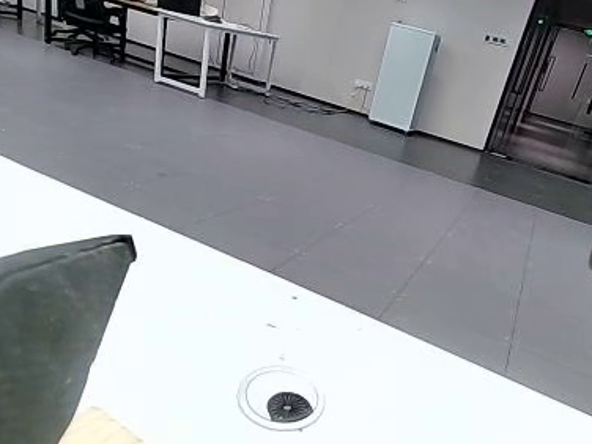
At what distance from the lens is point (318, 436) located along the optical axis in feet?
0.981

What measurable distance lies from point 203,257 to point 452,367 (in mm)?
253

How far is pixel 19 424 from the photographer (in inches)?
2.76

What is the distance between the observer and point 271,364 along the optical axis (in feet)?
1.161

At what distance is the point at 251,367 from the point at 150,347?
0.071m

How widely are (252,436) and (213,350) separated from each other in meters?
0.083

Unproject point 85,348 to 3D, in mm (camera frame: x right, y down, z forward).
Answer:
(-35, 21, 87)

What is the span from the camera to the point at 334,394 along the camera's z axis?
1.096ft

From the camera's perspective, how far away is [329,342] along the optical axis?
386mm

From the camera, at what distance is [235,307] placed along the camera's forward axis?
16.24 inches

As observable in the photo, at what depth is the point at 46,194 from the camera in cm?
54.9

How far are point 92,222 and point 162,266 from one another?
4.09 inches

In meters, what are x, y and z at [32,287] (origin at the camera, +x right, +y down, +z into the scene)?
(-0.036, 0.009, 0.073)

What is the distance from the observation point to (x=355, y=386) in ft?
1.127

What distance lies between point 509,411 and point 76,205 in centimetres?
45.8

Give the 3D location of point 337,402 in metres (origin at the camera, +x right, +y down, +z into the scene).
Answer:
(0.029, 0.124, 0.328)

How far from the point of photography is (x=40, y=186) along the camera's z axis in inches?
22.14
